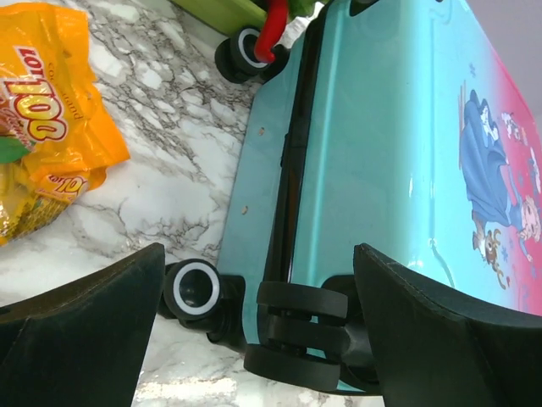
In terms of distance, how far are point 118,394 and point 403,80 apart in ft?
0.875

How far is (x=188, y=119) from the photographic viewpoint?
0.370m

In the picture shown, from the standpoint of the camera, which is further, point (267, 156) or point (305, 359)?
point (267, 156)

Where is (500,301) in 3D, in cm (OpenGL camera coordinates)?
(19.2, -7.9, -27.7)

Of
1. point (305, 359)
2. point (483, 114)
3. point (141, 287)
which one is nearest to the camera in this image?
point (141, 287)

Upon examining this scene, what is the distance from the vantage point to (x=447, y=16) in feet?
0.969

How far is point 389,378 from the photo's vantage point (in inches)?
4.06

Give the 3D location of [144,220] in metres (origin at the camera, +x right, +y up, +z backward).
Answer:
(-0.125, -0.012, -0.322)

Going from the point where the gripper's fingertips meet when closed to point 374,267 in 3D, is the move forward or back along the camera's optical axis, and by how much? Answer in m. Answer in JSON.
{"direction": "back", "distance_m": 0.033}

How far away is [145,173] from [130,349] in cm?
24.5

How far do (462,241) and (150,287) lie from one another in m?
0.222

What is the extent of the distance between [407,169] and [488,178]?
0.128m

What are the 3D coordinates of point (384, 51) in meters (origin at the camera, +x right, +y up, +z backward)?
(0.093, 0.130, -0.275)

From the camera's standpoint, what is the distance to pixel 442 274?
21.7 cm

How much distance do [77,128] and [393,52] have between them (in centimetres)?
26.0

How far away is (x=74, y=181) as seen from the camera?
0.259 metres

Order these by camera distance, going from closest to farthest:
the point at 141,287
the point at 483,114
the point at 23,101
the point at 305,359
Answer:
the point at 141,287
the point at 305,359
the point at 23,101
the point at 483,114

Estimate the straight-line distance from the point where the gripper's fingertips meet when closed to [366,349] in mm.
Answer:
90

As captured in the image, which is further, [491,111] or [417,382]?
[491,111]

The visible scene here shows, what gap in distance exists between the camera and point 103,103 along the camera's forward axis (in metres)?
0.312

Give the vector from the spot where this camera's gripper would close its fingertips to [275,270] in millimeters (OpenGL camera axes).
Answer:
(8, -31, -118)

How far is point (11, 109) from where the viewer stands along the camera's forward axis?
0.216 meters

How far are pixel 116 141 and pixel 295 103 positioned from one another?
0.554ft

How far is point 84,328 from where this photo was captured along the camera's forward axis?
3.33 inches

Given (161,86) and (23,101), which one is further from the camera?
(161,86)

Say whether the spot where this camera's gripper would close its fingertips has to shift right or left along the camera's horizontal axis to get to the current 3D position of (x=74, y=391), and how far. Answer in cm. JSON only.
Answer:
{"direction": "left", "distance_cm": 4.3}

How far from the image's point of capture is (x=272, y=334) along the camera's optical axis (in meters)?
0.192
